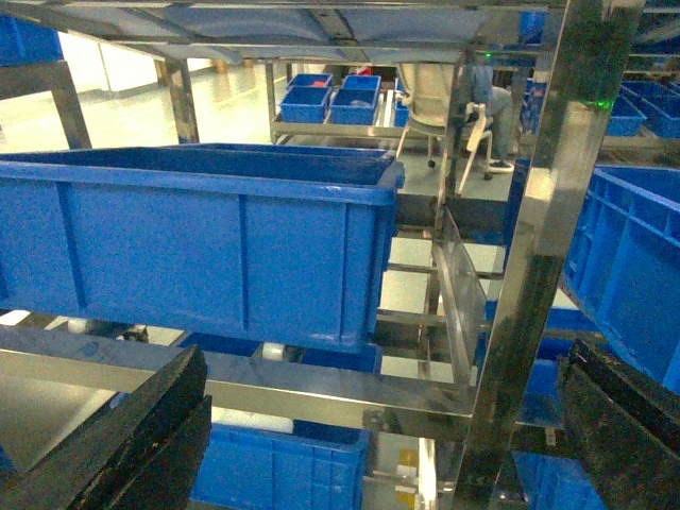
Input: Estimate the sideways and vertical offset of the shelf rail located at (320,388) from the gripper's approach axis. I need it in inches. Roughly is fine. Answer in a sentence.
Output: Aligning the claw with the shelf rail located at (320,388) in the gripper's frame takes 1 inch to the left and 9 inches down.
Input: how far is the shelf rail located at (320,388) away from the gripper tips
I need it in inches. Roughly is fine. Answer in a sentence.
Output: The shelf rail located at (320,388) is 12 inches away.
